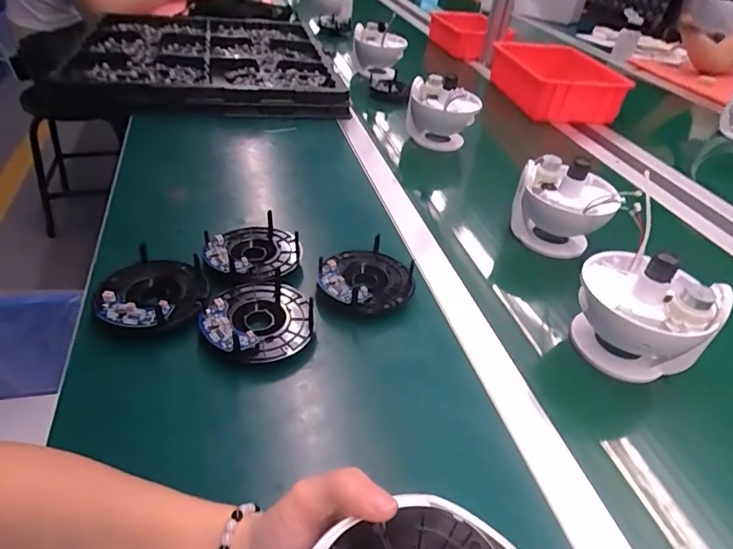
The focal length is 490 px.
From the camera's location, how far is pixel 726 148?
1.049 metres

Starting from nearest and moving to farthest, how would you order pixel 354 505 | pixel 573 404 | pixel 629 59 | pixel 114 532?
1. pixel 354 505
2. pixel 114 532
3. pixel 573 404
4. pixel 629 59

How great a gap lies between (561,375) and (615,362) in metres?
0.066

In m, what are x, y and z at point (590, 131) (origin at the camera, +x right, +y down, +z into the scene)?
(0.464, -0.296, 1.010)

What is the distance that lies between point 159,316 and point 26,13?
147.1 cm

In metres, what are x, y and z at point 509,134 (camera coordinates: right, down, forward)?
(0.380, -0.372, 1.293)

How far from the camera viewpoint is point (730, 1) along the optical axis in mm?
1158

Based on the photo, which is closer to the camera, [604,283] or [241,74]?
[604,283]

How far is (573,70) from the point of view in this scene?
1138 millimetres

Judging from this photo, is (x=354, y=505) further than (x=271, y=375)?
No

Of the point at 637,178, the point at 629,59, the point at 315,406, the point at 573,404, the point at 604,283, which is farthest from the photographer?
the point at 629,59

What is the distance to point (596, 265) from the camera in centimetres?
48.3

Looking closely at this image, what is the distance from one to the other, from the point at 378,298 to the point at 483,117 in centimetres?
93.9

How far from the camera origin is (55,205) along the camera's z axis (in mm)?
1590

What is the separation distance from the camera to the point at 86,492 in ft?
0.891

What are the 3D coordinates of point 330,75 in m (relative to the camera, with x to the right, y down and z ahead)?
(-0.069, -0.383, 0.938)

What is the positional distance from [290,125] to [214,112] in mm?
129

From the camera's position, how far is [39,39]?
131.1cm

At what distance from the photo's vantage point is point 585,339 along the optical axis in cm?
50.1

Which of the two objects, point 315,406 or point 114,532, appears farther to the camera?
point 315,406

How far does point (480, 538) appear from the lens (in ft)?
0.794

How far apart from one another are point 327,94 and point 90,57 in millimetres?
463

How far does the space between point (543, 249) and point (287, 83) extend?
584 millimetres
